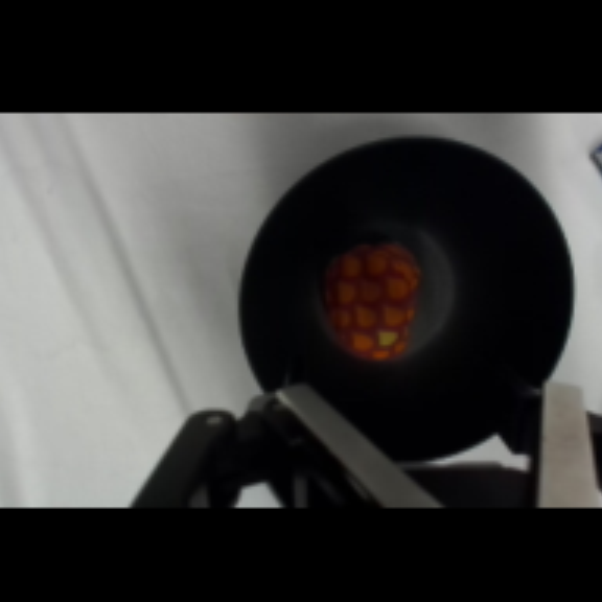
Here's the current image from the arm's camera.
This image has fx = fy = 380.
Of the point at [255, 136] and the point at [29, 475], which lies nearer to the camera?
The point at [255, 136] is the nearer one.

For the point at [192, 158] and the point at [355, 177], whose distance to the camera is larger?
The point at [192, 158], I'd say.

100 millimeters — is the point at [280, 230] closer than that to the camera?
No

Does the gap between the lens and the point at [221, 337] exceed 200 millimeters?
Yes

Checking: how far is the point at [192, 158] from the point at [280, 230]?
Somewhere around 83 millimeters.

